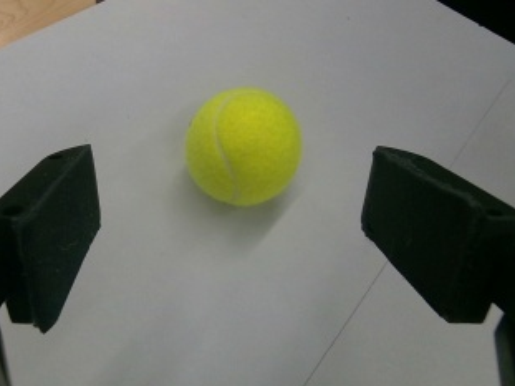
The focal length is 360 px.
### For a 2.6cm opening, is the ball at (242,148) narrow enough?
nope

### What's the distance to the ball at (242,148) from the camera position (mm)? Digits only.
178

